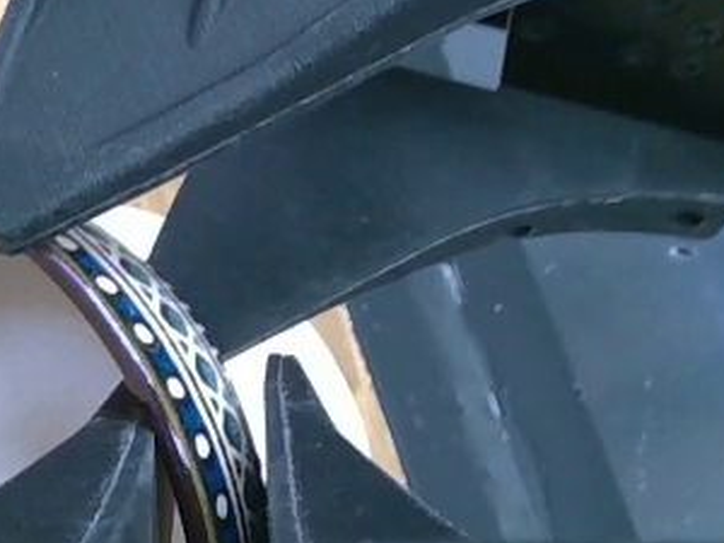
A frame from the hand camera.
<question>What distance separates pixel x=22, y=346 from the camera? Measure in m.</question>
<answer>0.161 m.</answer>
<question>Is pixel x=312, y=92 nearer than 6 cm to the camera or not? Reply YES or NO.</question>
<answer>NO.</answer>
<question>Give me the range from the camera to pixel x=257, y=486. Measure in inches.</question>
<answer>4.9 in.</answer>
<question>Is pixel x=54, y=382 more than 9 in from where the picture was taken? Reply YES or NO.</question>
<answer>NO.</answer>
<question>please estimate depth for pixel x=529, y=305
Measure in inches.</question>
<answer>19.8 in.</answer>
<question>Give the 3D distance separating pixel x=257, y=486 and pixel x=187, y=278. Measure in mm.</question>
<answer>59 mm.</answer>
